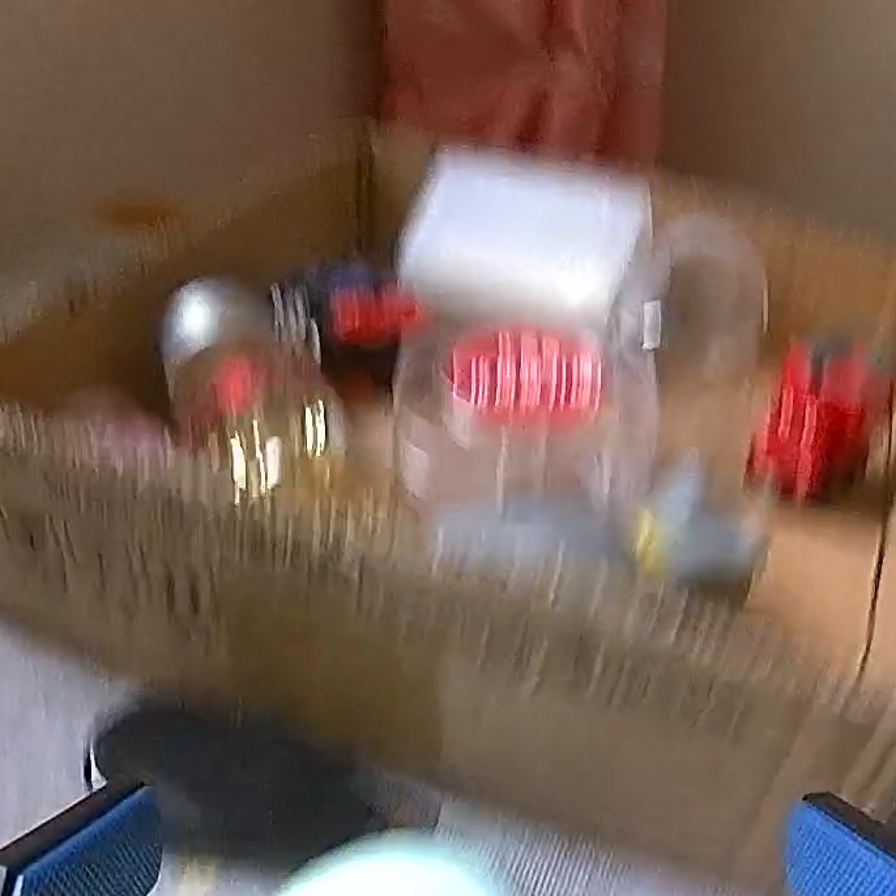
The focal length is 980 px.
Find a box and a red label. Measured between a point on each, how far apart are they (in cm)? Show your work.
Box: pixel (638, 713), depth ≈ 18.4 cm
Red label: pixel (521, 378), depth ≈ 27.1 cm
Difference across the image ≈ 8.4 cm
Depth difference = 27.1 − 18.4 = 8.7 cm
Distance = √(difference across the image² + depth difference²) = √(8.4² + 8.7²) = 12.1 cm
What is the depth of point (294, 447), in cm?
26.0
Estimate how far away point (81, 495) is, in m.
0.207
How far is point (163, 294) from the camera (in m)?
0.304
